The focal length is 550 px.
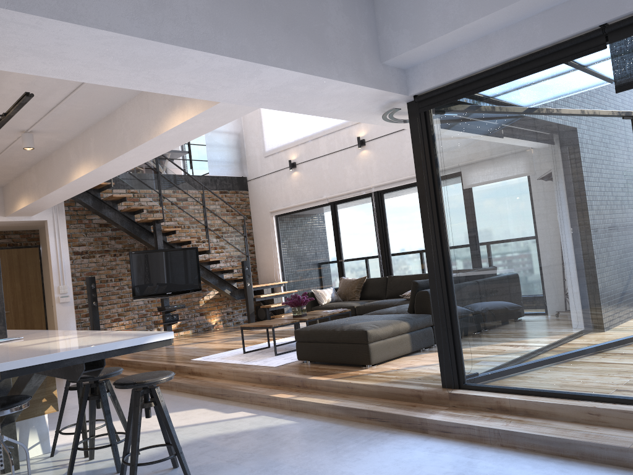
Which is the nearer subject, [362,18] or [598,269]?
[598,269]

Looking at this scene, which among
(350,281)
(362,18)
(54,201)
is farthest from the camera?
(350,281)

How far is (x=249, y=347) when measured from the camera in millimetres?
7200

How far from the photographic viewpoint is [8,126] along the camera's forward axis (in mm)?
5365

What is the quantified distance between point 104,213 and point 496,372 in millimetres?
6942

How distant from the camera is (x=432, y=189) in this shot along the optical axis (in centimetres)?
384

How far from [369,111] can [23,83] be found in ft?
8.99

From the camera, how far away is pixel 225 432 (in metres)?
4.13

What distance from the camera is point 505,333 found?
355 cm

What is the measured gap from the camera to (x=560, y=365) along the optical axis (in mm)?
3301

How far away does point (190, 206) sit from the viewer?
918 centimetres

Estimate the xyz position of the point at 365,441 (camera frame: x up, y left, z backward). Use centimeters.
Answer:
(-126, -32, -353)

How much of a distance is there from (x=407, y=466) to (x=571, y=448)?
2.84 ft

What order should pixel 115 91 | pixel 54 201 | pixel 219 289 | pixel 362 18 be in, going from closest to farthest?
pixel 362 18 < pixel 115 91 < pixel 54 201 < pixel 219 289

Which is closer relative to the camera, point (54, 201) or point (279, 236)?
point (54, 201)

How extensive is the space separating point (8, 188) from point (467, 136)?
6.94 m

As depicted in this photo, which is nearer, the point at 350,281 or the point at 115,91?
the point at 115,91

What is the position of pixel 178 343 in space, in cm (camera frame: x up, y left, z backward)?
(-154, 218, -867)

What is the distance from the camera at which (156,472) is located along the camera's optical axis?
134 inches

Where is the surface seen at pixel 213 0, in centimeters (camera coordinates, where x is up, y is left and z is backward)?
(122, 51, -273)

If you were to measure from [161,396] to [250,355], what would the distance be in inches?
127

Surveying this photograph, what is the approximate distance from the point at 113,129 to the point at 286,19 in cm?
287

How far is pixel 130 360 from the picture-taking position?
735cm
